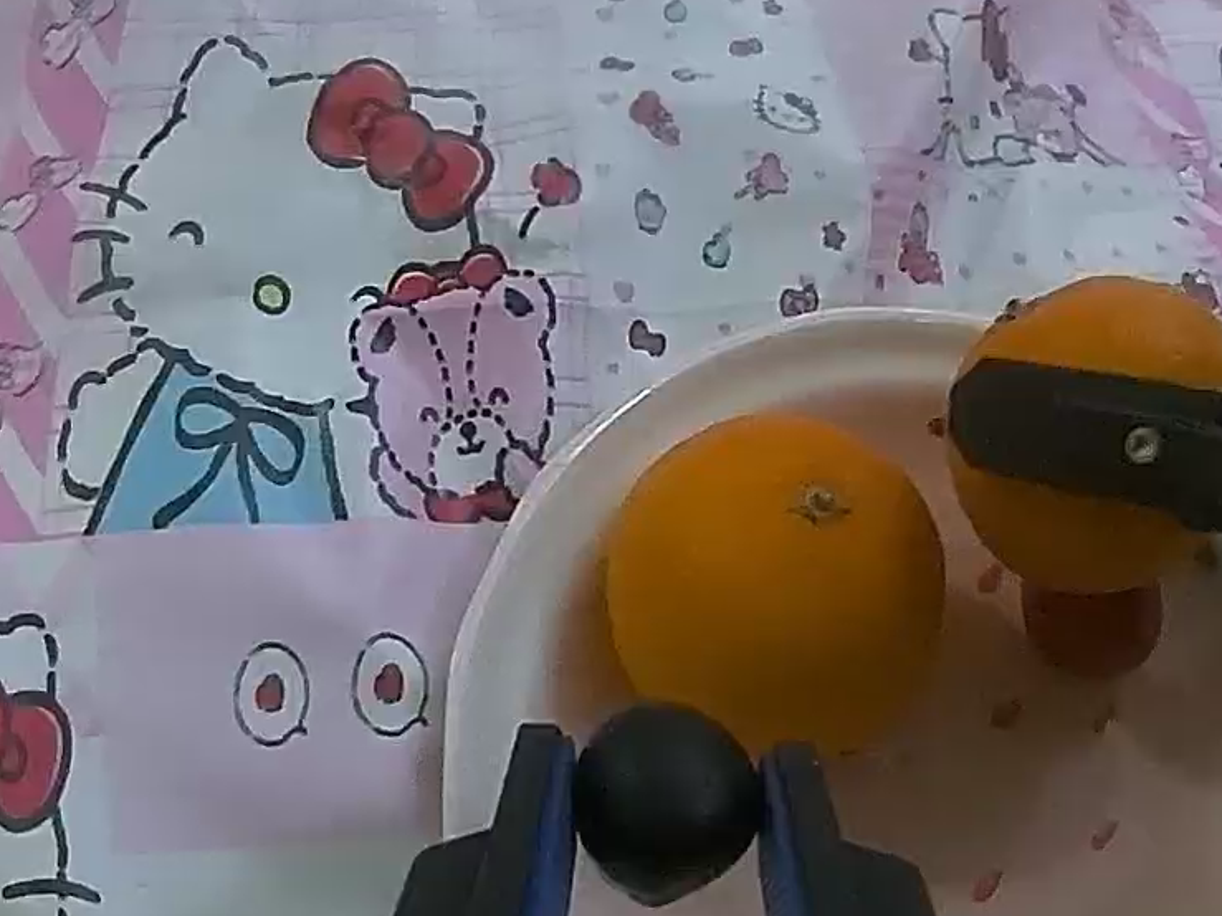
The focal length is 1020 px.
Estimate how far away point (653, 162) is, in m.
0.231
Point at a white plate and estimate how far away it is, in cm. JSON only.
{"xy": [1138, 883], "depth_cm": 19.4}
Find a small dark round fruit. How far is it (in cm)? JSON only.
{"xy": [668, 799], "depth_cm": 10.7}
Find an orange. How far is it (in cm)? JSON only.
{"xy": [776, 584], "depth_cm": 16.4}
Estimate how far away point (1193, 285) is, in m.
0.250
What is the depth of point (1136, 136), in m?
0.272
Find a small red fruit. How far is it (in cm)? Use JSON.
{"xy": [1095, 629], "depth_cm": 20.1}
